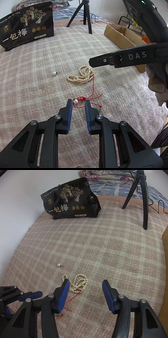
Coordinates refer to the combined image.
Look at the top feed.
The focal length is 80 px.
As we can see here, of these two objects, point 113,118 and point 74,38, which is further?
point 74,38

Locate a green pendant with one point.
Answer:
(97,108)

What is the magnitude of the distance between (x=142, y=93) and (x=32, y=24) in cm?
42.8

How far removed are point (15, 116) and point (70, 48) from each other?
0.769 feet

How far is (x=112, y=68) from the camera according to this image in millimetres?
211

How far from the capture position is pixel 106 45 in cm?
26.9

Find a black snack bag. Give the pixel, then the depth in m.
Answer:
[26, 25], 0.169 m

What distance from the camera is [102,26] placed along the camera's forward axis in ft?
1.319

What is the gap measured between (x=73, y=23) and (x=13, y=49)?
345 millimetres

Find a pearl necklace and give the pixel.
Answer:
[82,75]

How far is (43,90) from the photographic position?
0.149 m

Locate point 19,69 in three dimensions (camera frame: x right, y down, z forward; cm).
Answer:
(-17.3, -3.9, 16.0)

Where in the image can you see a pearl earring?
(75, 101)

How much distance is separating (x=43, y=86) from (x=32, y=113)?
0.202 feet

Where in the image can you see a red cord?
[92, 90]

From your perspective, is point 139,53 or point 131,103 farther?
point 131,103

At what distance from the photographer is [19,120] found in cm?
10.6

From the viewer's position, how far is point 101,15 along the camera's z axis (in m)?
1.338

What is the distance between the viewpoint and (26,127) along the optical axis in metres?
0.052

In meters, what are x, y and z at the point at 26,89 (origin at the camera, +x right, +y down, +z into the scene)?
(-0.123, 0.013, 0.141)

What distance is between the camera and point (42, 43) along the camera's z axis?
0.222 meters

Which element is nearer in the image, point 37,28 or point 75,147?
point 75,147
